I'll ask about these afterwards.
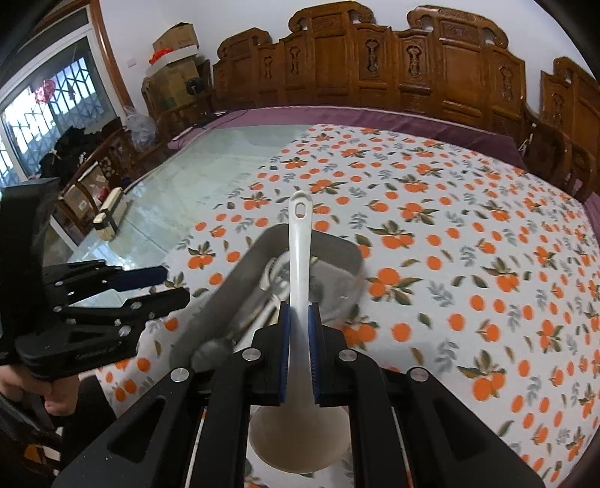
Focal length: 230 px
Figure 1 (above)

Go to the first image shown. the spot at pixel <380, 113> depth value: 91.2 cm
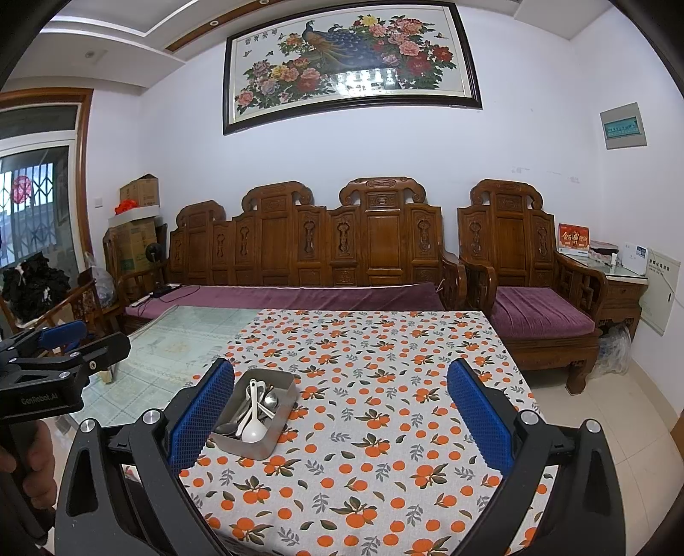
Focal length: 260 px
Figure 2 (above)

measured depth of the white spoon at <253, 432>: 41.0 cm
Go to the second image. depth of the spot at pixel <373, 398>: 52.6 cm
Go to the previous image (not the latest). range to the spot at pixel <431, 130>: 74.1 cm
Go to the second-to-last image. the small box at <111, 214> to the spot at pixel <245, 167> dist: 39.6 cm
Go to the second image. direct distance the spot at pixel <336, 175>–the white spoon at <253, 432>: 151.2 cm
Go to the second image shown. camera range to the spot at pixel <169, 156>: 175.5 cm
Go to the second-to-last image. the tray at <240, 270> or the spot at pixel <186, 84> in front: the tray at <240, 270>
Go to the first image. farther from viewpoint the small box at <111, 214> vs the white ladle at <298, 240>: the small box
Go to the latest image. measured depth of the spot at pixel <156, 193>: 187.0 cm
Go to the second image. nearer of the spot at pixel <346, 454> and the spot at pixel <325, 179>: the spot at pixel <346, 454>
